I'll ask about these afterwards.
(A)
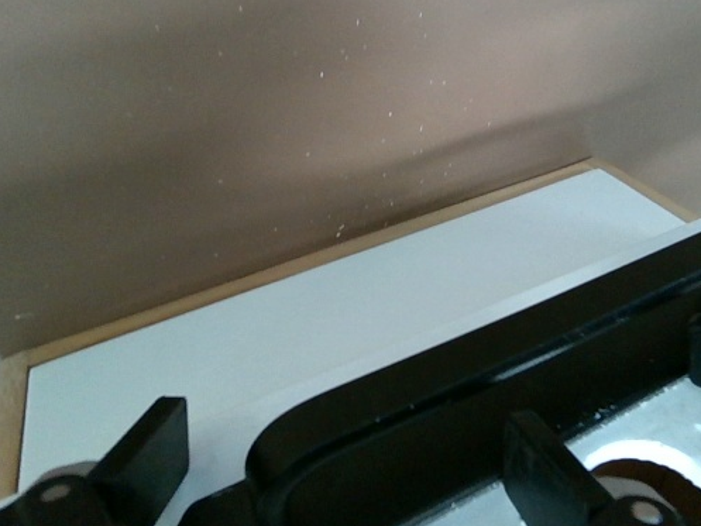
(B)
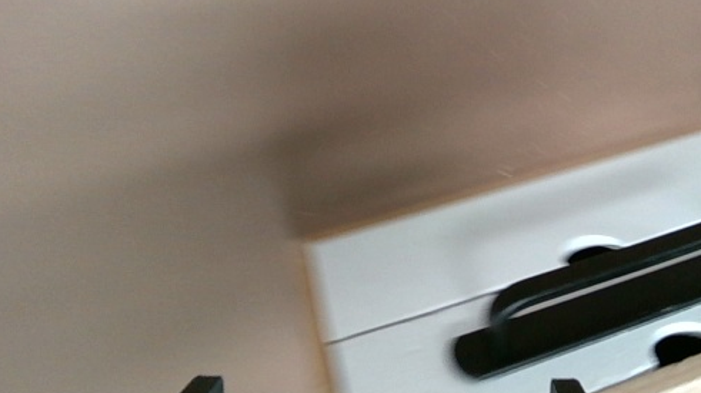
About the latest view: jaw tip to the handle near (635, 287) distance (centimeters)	17
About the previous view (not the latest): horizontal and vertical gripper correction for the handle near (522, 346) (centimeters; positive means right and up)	+5, +3
